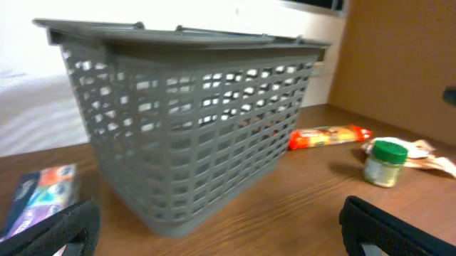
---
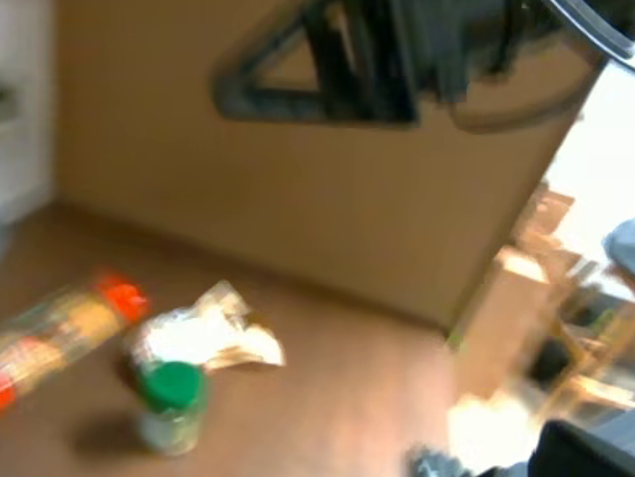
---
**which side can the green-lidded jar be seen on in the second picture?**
left

